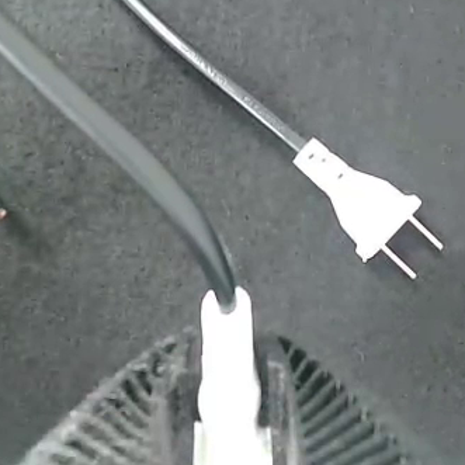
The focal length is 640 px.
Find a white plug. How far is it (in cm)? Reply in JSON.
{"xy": [229, 419], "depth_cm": 11.5}
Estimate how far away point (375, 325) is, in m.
0.196
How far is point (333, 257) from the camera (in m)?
0.199
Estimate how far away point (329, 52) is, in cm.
20.7
